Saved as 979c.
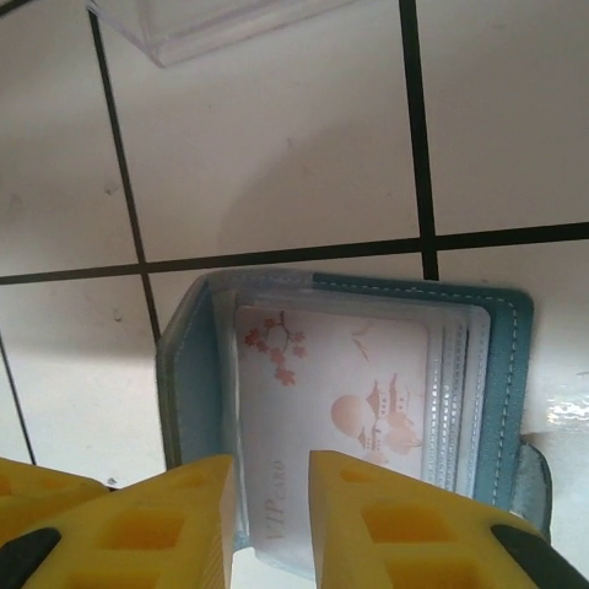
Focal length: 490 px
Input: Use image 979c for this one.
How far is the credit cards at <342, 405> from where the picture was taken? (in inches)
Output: 5.5
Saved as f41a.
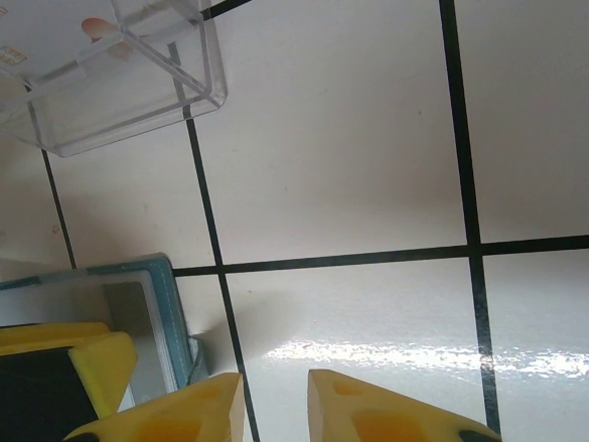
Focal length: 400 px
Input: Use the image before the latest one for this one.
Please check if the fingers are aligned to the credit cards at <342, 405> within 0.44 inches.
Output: No
